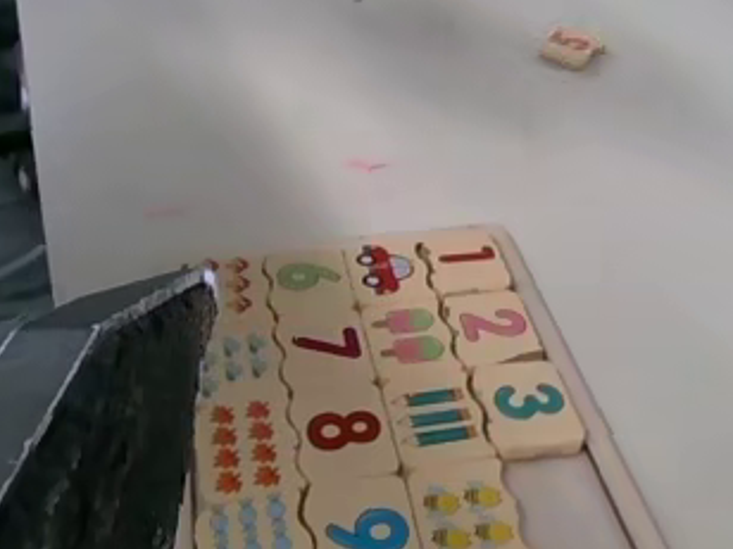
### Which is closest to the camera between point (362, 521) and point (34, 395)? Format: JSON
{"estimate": "point (34, 395)"}

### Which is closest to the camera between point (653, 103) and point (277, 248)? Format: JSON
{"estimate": "point (277, 248)"}

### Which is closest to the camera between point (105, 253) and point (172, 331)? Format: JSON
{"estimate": "point (172, 331)"}

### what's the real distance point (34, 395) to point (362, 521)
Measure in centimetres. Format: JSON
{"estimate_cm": 18.7}

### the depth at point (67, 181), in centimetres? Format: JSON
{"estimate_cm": 38.7}

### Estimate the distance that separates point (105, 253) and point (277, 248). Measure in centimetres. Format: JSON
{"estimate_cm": 6.2}

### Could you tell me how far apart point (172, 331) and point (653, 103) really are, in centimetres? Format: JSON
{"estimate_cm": 39.5}

